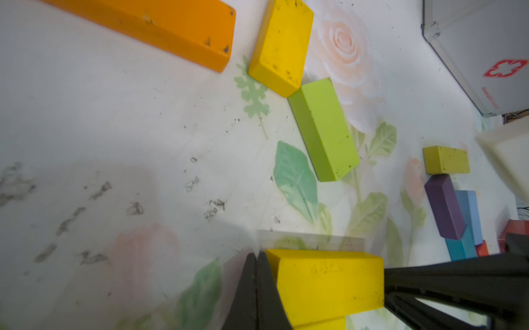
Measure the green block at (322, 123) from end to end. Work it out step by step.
Actual span ≈ 6.0 cm
Edge pixels: (307, 84), (342, 176)
Span in pixels = √((342 − 307)² + (176 − 84)²) = 98 px
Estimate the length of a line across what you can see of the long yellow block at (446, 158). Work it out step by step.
Actual span ≈ 3.0 cm
Edge pixels: (446, 146), (446, 173)
Span in pixels = 173 − 146 = 27 px
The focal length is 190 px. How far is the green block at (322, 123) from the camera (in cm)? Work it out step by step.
Depth = focal length × actual span / span in pixels = 190 × 6.0 / 98 = 11.6 cm
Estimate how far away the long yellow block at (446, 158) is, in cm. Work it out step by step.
Depth = focal length × actual span / span in pixels = 190 × 3.0 / 27 = 21.1 cm
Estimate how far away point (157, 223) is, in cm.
8.1
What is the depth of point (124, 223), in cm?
7.5
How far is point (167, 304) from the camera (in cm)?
7.9
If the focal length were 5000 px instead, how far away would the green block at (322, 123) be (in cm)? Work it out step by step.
Depth = focal length × actual span / span in pixels = 5000 × 6.0 / 98 = 306.1 cm
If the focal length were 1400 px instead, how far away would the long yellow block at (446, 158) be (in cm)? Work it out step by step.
Depth = focal length × actual span / span in pixels = 1400 × 3.0 / 27 = 155.6 cm
